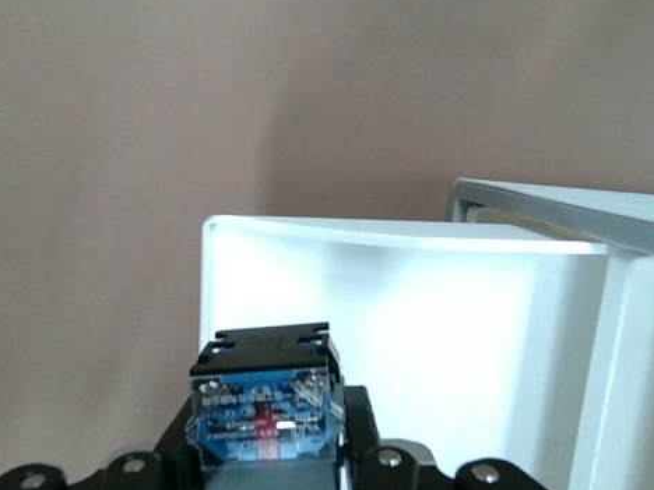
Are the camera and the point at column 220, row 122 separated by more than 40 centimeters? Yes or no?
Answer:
no
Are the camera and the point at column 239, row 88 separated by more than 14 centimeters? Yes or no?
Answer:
yes
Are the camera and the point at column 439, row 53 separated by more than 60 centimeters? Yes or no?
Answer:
no
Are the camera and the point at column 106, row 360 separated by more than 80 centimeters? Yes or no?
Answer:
no
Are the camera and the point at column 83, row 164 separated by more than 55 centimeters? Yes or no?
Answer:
no
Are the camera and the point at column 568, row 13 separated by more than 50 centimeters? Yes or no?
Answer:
no
